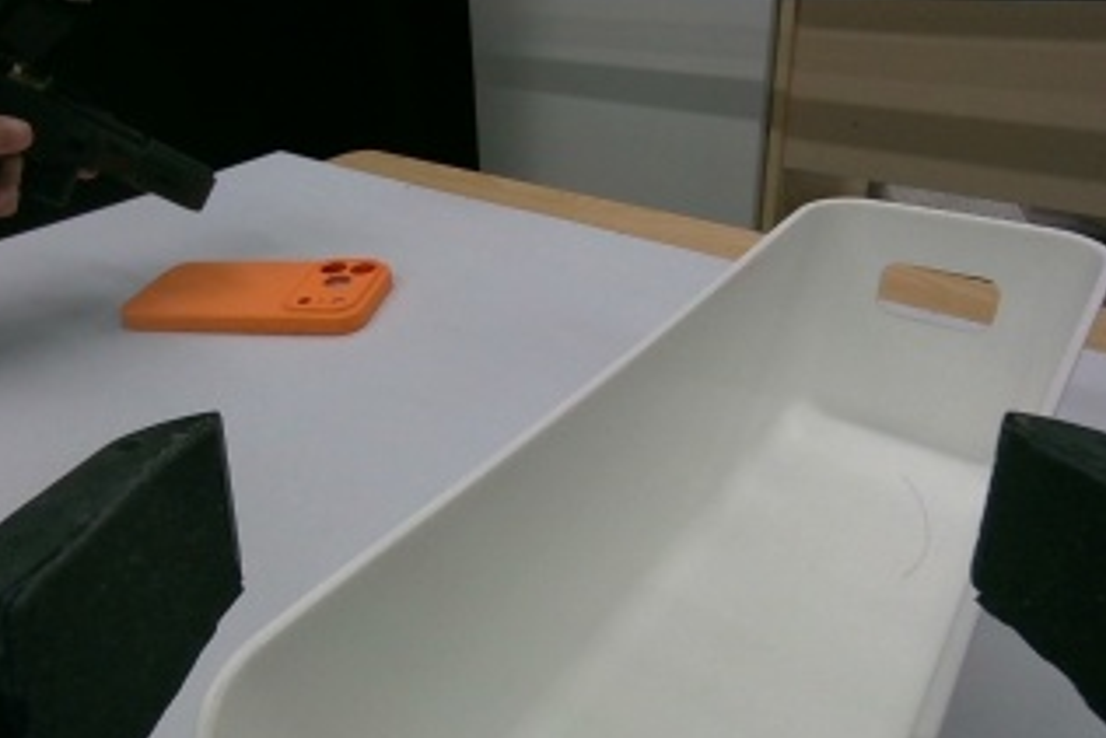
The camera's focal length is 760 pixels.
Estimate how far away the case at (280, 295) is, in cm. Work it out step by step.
Actual size ~ 15.4 cm
Edge pixels: (134, 295), (386, 295)
Size in pixels = 386 - 134 = 252 px
Depth = focal length * actual size / size in pixels = 760 * 15.4 / 252 = 46.4 cm
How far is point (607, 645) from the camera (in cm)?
23.2
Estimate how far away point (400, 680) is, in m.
0.163
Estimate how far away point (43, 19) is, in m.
0.393
